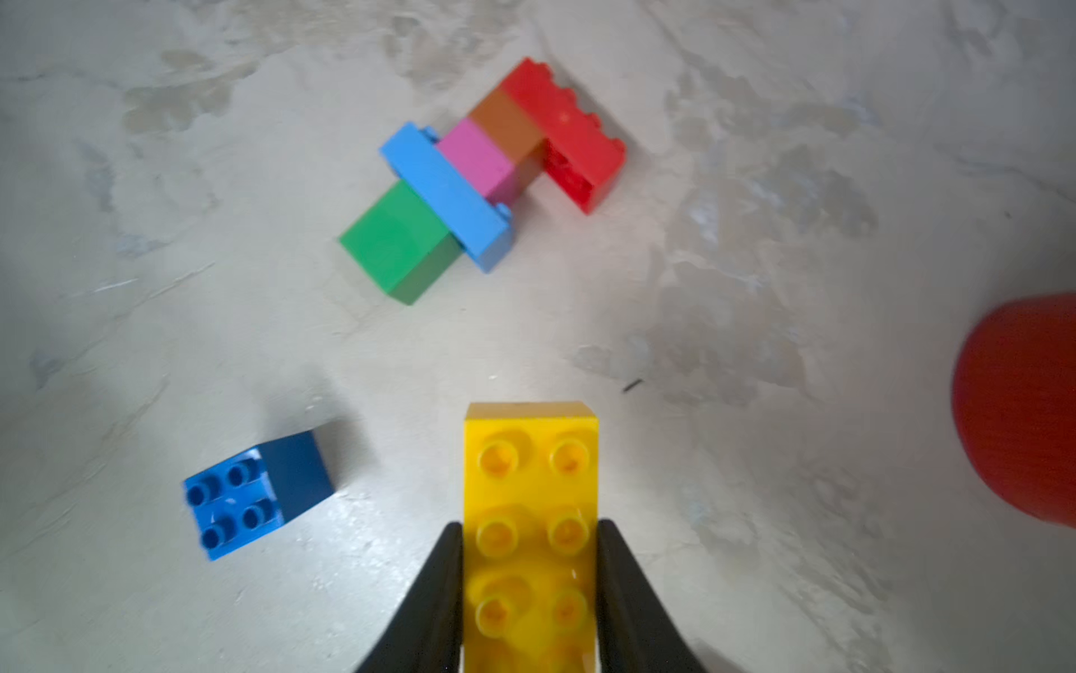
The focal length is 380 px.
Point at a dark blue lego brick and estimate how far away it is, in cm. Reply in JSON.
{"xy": [244, 496], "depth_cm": 15.0}
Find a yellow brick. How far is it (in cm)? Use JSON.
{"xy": [532, 442], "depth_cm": 9.2}
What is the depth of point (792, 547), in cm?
18.6
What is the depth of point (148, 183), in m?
0.20
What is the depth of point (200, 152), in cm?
20.2
